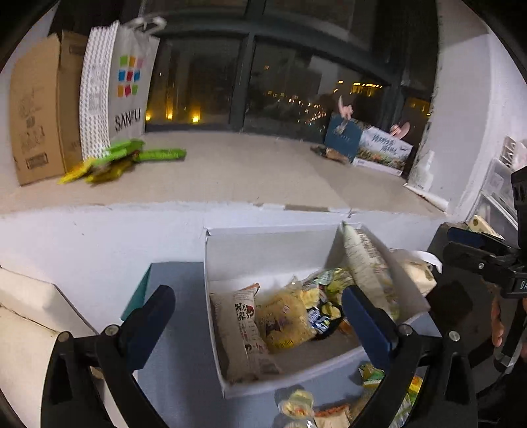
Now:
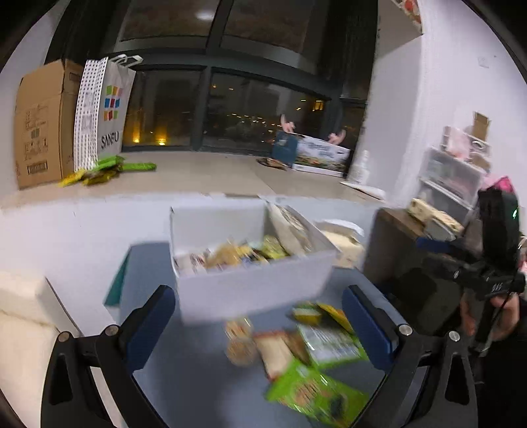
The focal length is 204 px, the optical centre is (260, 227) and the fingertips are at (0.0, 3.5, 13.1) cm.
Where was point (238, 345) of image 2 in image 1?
out of view
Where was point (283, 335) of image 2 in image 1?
[346, 409]
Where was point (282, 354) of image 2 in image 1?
out of view
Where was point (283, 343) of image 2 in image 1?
[345, 417]
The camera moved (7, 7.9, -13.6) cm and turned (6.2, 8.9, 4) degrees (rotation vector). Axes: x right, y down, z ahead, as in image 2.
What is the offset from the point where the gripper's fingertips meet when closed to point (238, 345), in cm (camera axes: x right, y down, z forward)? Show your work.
Match in image 1: out of view, so can't triangulate
Estimated depth ≈ 25.8 cm
Right of the camera ≈ -3.1 cm
Down from the camera ≈ 17.0 cm
From the fingertips = (right, down, depth) - fingertips = (-3.1, 17.0, 25.8) - (0.0, 3.5, 13.1) = (-3.1, 13.5, 12.7) cm
Is that point where the fingertips would close? no
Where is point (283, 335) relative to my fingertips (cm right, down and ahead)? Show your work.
Match in image 1: (346, 409)
Lens distortion: too large to triangulate
Estimated depth ≈ 29.7 cm
Right of the camera ≈ 3.8 cm
Down from the camera ≈ 17.6 cm
From the fingertips = (right, down, depth) - fingertips = (3.8, 17.6, 29.7) - (0.0, 3.5, 13.1) = (3.8, 14.1, 16.6) cm
Is that point where the fingertips would close? no
